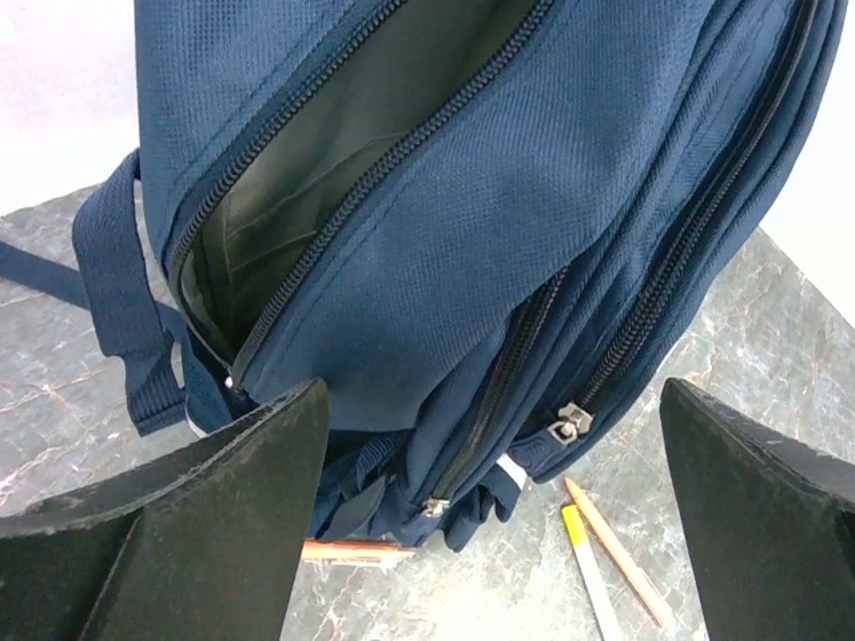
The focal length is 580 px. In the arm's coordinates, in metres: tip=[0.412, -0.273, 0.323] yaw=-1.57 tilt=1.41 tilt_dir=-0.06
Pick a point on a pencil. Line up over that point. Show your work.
Pencil: pixel (645, 590)
Spot straight below the gripper: (471, 423)
Gap right in the image ~ 0.227 m
Gap up in the image ~ -0.019 m
Image right, in the arm's axes = (cos(yaw), sin(yaw)) = (cos(-1.57), sin(-1.57)) = (0.001, -1.000)
Image up, in the arm's axes = (-sin(yaw), cos(yaw)) = (1.000, 0.001)
Move = gap right * image right + gap up * image up = 0.227 * (0.001, -1.000) + (-0.019) * (1.000, 0.001) = (-0.019, -0.227) m
New position = tip + move = (0.412, -0.273) + (-0.019, -0.227) = (0.393, -0.500) m
Distance to move = sqrt((-0.019)**2 + (-0.227)**2) = 0.228 m
Lined up before the move (within 0.02 m)? 0.228 >= 0.02, so no
